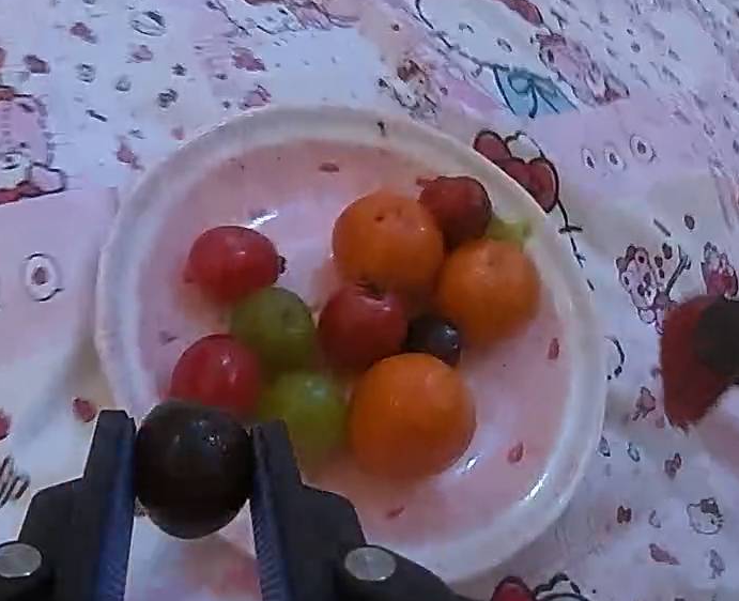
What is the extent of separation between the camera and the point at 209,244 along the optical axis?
0.228 m

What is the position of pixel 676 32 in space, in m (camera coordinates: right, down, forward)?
(0.250, -0.195, 0.441)

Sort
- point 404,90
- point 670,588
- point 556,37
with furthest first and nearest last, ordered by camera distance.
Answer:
point 556,37 → point 404,90 → point 670,588

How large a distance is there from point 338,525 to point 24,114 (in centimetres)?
22.2

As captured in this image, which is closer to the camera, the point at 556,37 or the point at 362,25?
the point at 362,25

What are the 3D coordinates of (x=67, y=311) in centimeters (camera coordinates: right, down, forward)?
(-10.1, 0.4, 20.6)

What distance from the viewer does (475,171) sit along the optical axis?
0.966 feet

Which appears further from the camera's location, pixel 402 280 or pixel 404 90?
pixel 404 90

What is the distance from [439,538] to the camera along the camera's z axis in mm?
211

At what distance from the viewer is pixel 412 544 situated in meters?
0.208

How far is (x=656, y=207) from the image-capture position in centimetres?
33.3

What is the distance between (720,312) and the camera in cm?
15.7

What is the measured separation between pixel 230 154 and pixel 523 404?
155mm

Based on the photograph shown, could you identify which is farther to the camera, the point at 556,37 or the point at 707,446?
the point at 556,37

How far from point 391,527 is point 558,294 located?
0.403ft

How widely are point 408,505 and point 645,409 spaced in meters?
0.116

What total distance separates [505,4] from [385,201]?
0.698 ft

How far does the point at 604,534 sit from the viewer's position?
24.4cm

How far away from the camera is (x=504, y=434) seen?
0.828 feet

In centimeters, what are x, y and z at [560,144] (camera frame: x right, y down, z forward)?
(10.3, -7.8, 33.0)

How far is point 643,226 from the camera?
12.67 inches

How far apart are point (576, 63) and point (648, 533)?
0.263 metres

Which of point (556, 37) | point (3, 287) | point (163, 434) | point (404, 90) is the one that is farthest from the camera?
point (556, 37)
